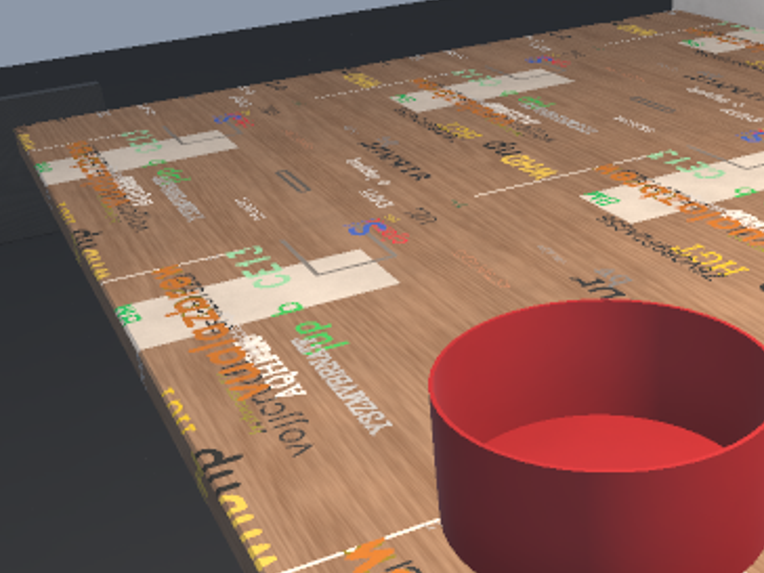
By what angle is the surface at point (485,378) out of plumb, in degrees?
Roughly 0 degrees
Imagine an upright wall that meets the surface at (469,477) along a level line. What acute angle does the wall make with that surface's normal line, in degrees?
Roughly 90 degrees
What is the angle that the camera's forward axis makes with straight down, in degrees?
Roughly 66 degrees
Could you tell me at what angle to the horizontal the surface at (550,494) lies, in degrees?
Roughly 90 degrees
